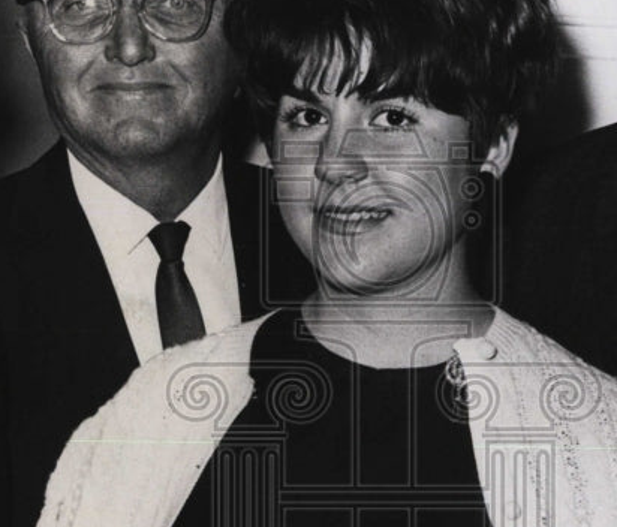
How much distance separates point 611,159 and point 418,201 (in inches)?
10.9

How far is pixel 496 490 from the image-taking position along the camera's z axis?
4.61ft

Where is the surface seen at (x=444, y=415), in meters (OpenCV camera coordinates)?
(0.12, 0.13, 1.43)

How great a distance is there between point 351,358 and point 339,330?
0.03m

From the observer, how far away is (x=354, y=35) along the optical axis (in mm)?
1422

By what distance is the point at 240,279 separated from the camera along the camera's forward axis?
1.55 m

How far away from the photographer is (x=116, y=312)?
155 cm

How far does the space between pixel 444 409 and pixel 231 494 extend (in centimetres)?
20

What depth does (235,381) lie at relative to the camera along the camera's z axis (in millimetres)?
1474

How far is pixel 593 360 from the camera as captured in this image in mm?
1516

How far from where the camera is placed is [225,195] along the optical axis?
1.56 m

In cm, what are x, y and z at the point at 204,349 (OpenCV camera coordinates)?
(-9, 8, 150)

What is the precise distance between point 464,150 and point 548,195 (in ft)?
0.60

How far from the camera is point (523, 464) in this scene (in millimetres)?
1402

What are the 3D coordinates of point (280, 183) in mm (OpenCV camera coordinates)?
(-24, -70, 1461)

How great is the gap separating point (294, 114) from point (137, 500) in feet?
1.18

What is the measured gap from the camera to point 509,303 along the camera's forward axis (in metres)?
1.55

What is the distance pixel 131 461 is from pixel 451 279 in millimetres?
321
